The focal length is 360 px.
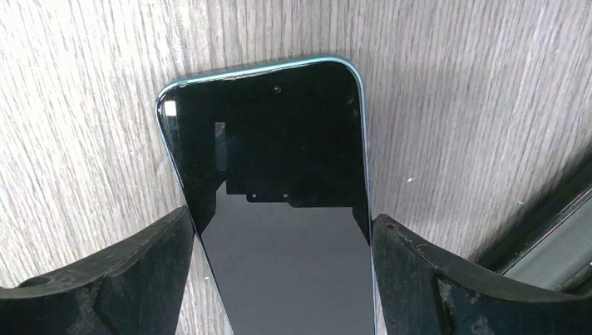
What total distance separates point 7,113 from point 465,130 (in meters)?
0.171

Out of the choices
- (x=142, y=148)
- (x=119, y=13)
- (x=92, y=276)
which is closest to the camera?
(x=92, y=276)

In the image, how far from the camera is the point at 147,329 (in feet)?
0.322

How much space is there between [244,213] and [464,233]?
104 mm

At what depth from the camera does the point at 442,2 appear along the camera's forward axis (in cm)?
12.4

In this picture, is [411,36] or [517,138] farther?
[517,138]

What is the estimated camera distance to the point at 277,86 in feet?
0.394

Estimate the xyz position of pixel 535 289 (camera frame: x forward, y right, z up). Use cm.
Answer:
(7.1, 4.8, -2.4)

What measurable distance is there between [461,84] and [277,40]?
0.071m

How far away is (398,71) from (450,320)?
0.288 ft

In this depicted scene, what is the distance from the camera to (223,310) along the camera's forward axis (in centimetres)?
17.6

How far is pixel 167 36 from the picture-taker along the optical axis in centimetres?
12.0

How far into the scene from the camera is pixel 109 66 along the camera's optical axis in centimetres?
12.2

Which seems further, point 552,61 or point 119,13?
point 552,61

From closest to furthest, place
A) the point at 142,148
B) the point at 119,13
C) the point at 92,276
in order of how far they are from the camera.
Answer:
the point at 92,276 → the point at 119,13 → the point at 142,148

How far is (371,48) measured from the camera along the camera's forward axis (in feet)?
0.420

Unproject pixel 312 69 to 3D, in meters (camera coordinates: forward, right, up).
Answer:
(0.118, 0.005, 0.032)

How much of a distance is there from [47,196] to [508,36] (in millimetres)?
185

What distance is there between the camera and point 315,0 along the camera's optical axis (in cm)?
12.0

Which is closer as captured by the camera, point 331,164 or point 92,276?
point 92,276

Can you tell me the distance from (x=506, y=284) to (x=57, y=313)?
8.7 centimetres

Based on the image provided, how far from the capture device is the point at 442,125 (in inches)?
5.65

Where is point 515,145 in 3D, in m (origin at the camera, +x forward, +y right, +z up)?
(0.151, 0.091, 0.009)
